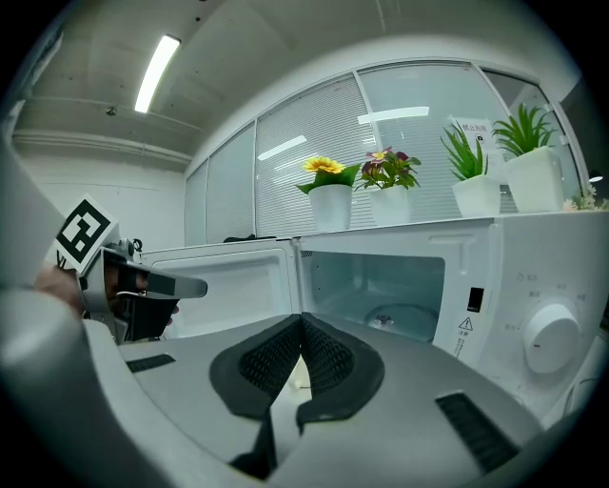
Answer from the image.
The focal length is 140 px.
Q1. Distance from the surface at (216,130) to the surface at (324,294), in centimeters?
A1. 270.5

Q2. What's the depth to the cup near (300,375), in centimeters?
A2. 20.8

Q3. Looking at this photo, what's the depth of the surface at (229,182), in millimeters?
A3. 1492

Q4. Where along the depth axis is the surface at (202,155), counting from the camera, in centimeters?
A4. 190.0

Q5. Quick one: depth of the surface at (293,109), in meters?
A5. 1.055

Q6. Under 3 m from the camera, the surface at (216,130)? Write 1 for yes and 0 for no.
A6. 1

